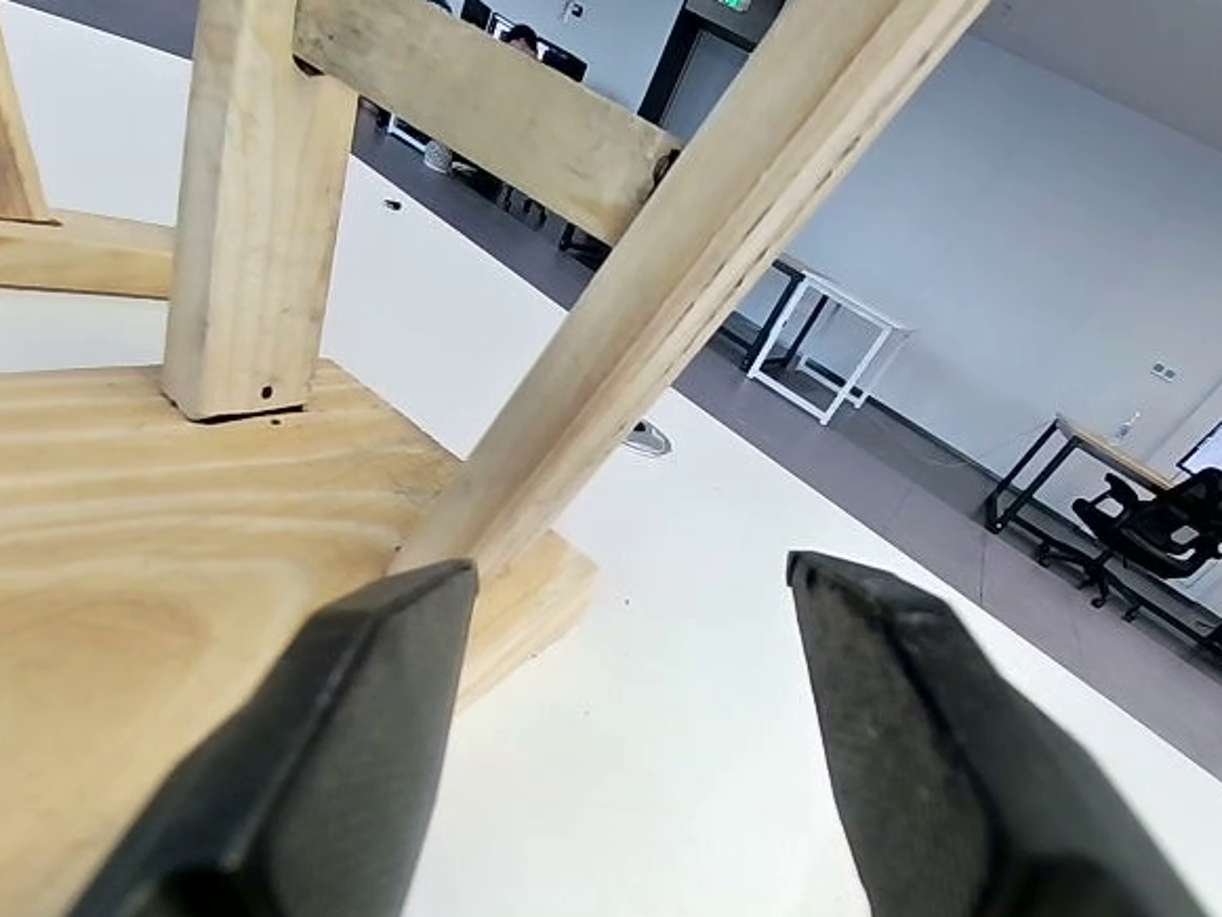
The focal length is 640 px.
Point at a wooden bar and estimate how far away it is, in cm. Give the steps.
Pixel: (524, 123)
Opposite edges: (440, 140), (497, 42)
Size in the image = √((497 - 440)² + (140 - 42)²) = 113 px
Physical size ≈ 2.3 cm
Distance = focal length · physical size / size in the image = 640 · 2.3 / 113 = 13.0 cm
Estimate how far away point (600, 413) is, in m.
0.132
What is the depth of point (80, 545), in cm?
13.7
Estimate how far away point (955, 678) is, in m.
0.063
